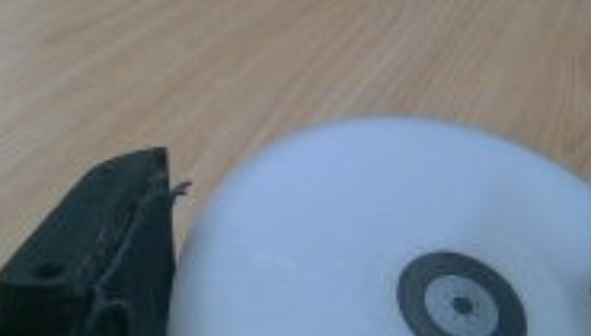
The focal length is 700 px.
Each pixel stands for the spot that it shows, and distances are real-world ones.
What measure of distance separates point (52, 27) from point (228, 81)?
0.277 feet

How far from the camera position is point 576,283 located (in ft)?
0.303

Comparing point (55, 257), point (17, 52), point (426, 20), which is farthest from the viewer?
point (426, 20)

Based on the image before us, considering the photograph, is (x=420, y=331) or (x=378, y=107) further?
(x=378, y=107)

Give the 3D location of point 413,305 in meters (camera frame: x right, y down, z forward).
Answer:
(0.014, 0.017, 0.084)

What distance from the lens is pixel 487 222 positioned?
0.315 ft

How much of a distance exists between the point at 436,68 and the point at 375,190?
0.881 ft

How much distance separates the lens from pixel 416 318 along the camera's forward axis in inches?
3.28

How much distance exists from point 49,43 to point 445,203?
25.7cm

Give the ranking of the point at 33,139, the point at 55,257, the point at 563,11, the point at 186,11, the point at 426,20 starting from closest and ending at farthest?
the point at 55,257 < the point at 33,139 < the point at 186,11 < the point at 426,20 < the point at 563,11

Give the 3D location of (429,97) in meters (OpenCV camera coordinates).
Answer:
(0.065, -0.034, 0.333)

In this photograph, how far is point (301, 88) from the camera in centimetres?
32.1

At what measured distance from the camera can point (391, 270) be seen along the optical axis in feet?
0.286

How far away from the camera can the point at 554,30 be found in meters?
0.404

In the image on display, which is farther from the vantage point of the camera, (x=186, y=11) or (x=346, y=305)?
(x=186, y=11)

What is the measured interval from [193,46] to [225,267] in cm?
25.7

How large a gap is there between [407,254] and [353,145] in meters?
0.020

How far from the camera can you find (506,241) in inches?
3.72

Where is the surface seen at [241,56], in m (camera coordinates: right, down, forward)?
(-0.026, -0.053, 0.330)

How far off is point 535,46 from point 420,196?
1.051 ft

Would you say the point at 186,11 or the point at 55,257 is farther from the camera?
the point at 186,11

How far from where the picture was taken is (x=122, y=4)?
341mm

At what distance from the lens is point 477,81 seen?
1.154 feet
